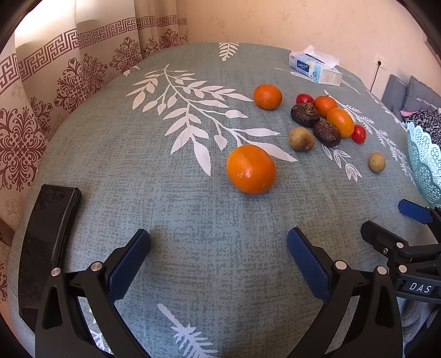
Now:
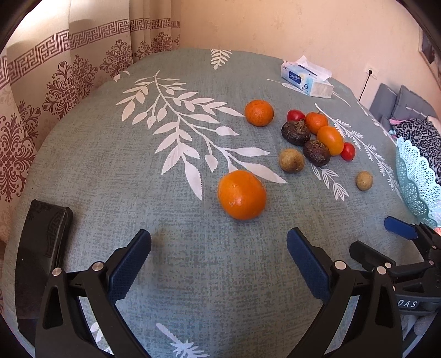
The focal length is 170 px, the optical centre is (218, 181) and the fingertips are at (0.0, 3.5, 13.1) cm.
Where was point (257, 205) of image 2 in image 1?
[267, 178]
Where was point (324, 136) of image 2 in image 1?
[334, 117]
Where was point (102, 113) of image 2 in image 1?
[113, 104]
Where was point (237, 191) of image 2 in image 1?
[245, 162]
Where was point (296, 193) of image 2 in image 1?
[308, 171]
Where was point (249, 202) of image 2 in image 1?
[258, 175]
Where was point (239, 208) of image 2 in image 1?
[247, 180]
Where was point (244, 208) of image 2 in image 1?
[253, 180]
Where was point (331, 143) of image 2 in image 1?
[341, 125]
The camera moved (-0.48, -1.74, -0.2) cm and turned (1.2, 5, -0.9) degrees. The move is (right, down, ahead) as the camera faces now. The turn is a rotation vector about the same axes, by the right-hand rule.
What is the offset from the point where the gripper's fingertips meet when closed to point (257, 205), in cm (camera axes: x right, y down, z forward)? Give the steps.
Match in image 1: (267, 178)
Lens distortion: small
With the camera's turn undone = (267, 178) rotated by (-1.2, -5, 0.9) degrees = (251, 182)
Parallax in y = 182 - 205 = -23 px
Pixels from centre = 182 - 181 = 1 px
Depth = (focal length * move down - pixels from centre * move ahead) / parallax = (170 * (-1.74) - 1 * (-0.2)) / (-23) = (-295.8 - (-0.2)) / (-23) = -295.6 / (-23) = 12.9 cm
Right of the camera = (x - centre x) * depth / focal length = (257 - 218) * 12.9 / 170 = 3.0 cm
Down from the camera = (y - centre y) * depth / focal length = (205 - 181) * 12.9 / 170 = 1.8 cm
From the fingertips = (right, down, depth) - fingertips = (3.0, 1.8, 12.9) - (0.0, 3.5, 13.1) = (3.0, -1.7, -0.2) cm
Would the fingertips close on that exact spot? maybe
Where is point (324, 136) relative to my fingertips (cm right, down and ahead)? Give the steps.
Match in image 1: (334, 117)
Lens distortion: too large to triangulate
Estimated depth ~ 18.9 cm
Right of the camera ~ 14.1 cm
Down from the camera ~ -6.0 cm
From the fingertips = (right, down, depth) - fingertips = (14.1, -6.0, 18.9) - (0.0, 3.5, 13.1) = (14.1, -9.5, 5.8) cm
Would the fingertips close on that exact spot? no
